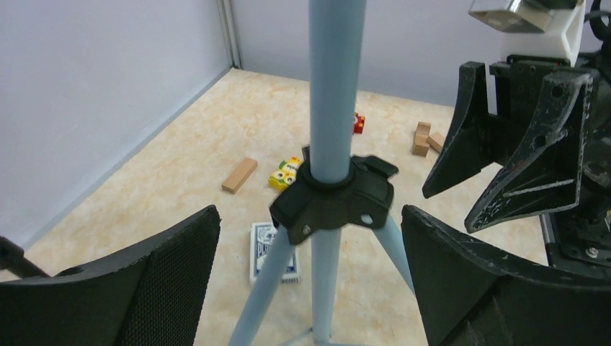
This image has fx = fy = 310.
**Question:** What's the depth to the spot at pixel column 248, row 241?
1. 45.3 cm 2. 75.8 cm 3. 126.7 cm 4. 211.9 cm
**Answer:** 1.

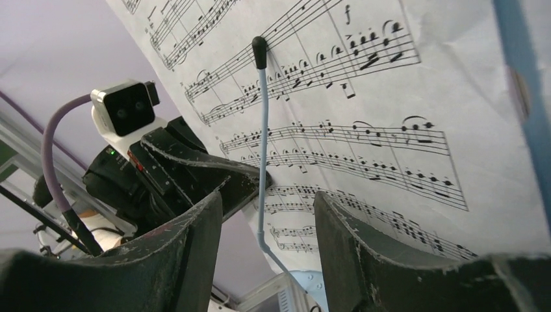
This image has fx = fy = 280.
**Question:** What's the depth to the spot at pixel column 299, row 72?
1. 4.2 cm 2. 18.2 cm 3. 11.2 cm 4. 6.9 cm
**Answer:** 3.

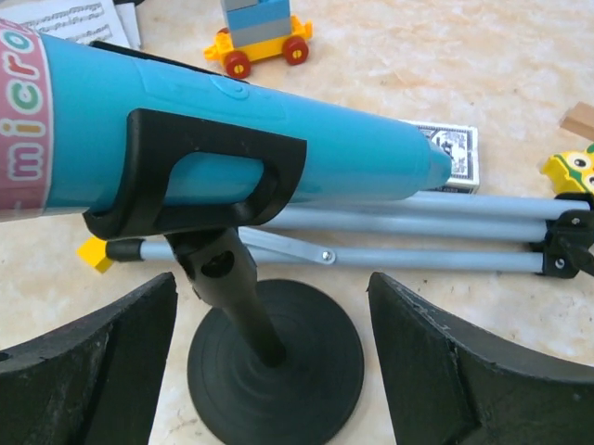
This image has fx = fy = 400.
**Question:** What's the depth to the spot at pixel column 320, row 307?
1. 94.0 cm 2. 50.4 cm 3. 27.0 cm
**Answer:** 3.

